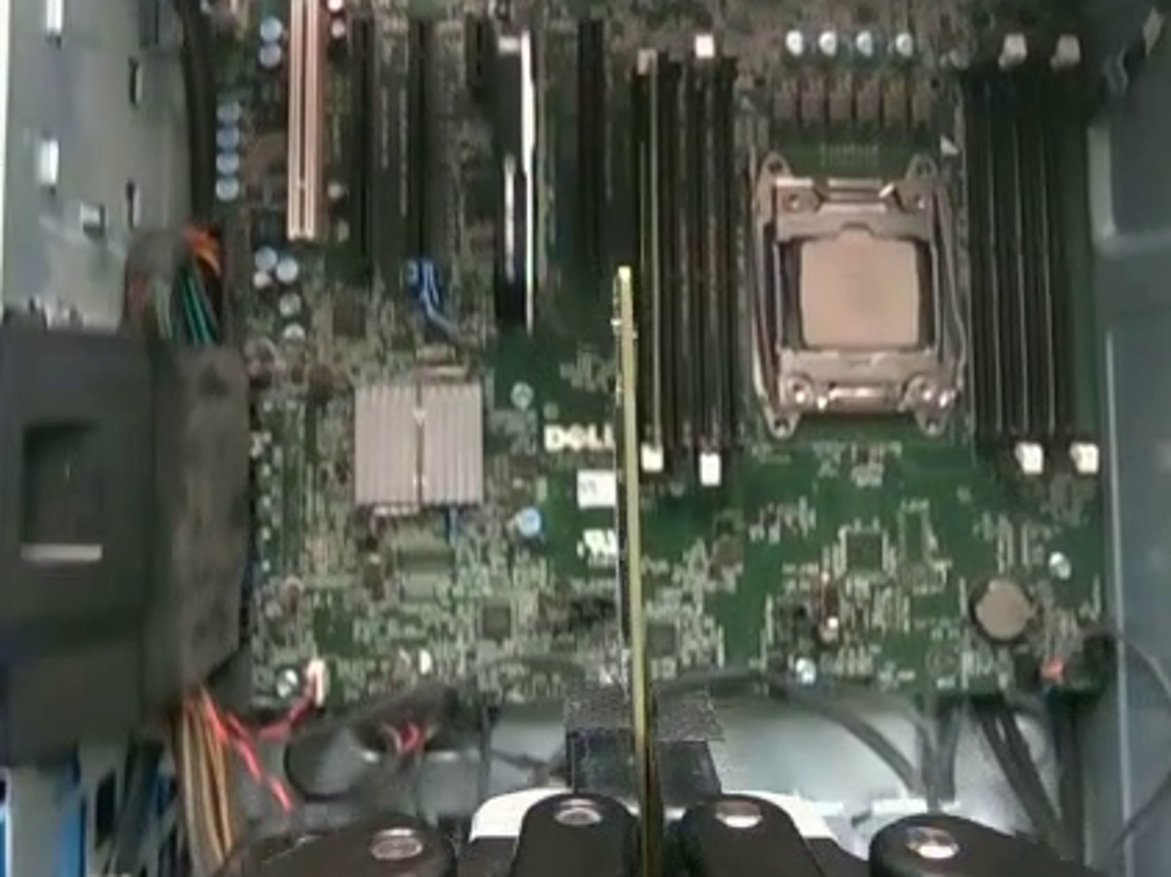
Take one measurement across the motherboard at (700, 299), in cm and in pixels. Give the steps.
True size ≈ 31.1 cm
Opposite edges: (228, 319), (1085, 284)
Size in the image = √((1085 - 228)² + (319 - 284)²) = 858 px
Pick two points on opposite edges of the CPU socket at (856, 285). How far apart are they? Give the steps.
True size ≈ 8.6 cm
Opposite edges: (855, 180), (859, 416)
Size in the image = √((859 - 855)² + (416 - 180)²) = 236 px
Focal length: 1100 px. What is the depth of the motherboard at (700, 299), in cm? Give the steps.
Depth = focal length · true size / size in the image = 1100 · 31.1 / 858 = 39.9 cm
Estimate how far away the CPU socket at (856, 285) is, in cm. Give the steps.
Depth = focal length · true size / size in the image = 1100 · 8.6 / 236 = 40.1 cm
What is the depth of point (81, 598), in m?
0.255
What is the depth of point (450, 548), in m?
0.389
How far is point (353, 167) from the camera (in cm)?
38.8
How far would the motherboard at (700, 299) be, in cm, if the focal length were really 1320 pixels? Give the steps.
Depth = focal length · true size / size in the image = 1320 · 31.1 / 858 = 47.8 cm
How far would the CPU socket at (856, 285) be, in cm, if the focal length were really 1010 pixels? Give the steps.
Depth = focal length · true size / size in the image = 1010 · 8.6 / 236 = 36.8 cm
